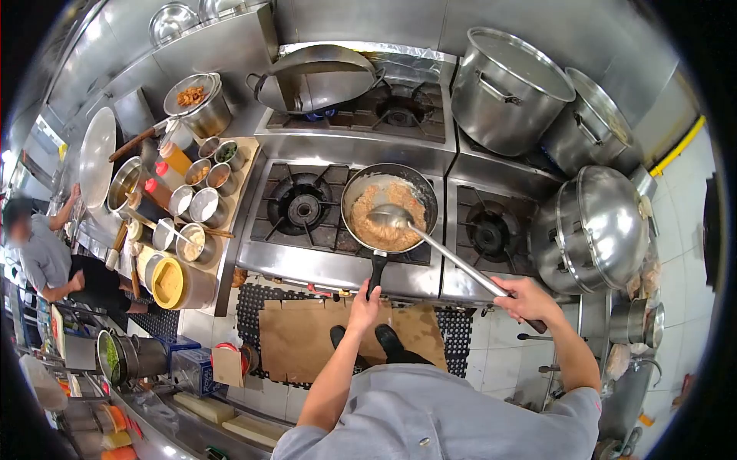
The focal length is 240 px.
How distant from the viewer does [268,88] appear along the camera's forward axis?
30.50 inches

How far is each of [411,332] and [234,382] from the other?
105.4 centimetres

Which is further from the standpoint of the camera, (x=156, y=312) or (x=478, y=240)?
(x=156, y=312)

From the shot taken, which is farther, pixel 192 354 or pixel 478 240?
pixel 192 354

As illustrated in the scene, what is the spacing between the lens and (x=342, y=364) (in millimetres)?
420

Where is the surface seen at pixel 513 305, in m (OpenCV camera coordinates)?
(0.276, 0.131, 0.345)

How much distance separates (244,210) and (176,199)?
27.9 centimetres

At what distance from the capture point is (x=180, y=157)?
2.201 feet

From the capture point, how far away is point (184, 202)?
672 millimetres

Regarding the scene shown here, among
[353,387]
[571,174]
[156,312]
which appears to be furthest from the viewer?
[156,312]

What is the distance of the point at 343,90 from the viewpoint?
3.236ft

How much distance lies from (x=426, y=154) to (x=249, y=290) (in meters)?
1.26

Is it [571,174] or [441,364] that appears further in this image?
[441,364]

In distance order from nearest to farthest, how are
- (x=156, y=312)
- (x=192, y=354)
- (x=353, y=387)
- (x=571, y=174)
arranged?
(x=353, y=387) → (x=571, y=174) → (x=192, y=354) → (x=156, y=312)

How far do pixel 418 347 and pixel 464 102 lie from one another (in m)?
1.25

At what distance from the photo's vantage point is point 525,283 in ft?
1.11

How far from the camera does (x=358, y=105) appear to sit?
76.1 cm

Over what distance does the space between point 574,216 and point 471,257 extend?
0.38 metres

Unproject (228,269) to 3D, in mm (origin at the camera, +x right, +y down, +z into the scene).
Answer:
(-424, 123, 684)

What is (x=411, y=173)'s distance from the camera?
0.72 metres

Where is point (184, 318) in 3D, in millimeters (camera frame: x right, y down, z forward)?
(-1255, 624, 1277)

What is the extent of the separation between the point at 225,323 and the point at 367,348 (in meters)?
0.91

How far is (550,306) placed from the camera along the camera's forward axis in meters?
0.29
